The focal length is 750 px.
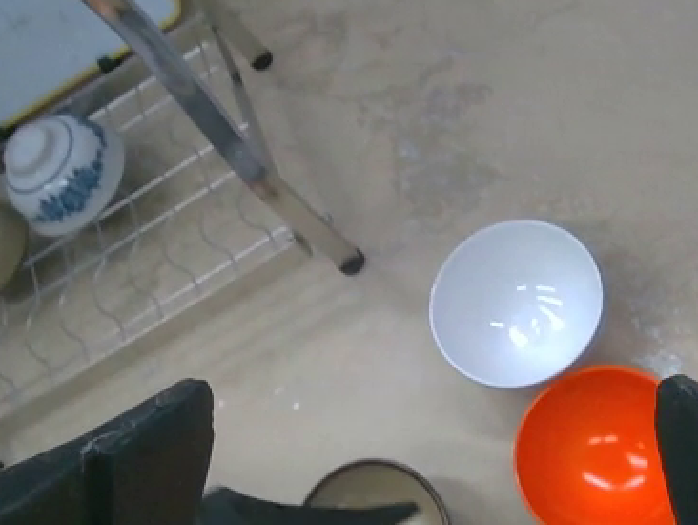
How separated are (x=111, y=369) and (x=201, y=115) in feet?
0.964

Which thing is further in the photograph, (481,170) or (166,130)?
(166,130)

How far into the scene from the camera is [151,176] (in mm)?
777

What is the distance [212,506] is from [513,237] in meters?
0.300

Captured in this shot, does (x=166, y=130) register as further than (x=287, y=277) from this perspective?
Yes

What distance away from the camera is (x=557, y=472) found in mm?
461

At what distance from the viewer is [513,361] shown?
506 mm

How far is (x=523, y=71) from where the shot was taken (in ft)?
2.088

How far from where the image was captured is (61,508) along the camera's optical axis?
9.6cm

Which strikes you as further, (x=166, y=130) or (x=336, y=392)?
(x=166, y=130)

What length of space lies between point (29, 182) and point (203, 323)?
19.6 centimetres

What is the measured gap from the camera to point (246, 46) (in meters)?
0.779

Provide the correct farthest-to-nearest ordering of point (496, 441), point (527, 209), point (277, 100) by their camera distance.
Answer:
point (277, 100)
point (527, 209)
point (496, 441)

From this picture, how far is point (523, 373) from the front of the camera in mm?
491

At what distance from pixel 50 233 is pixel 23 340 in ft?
0.383

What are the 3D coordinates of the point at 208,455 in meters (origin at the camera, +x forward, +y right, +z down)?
(0.150, -0.028, 0.038)

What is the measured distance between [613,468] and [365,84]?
1.362ft

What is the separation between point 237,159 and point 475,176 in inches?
8.03

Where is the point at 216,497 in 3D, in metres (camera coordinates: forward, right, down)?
(0.292, -0.051, 0.091)

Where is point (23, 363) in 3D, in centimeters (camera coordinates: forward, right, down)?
(74.7, -30.8, 9.8)

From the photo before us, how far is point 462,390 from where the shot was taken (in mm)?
544

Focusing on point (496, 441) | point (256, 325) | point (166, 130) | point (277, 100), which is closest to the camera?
point (496, 441)

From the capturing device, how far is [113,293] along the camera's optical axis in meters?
0.734
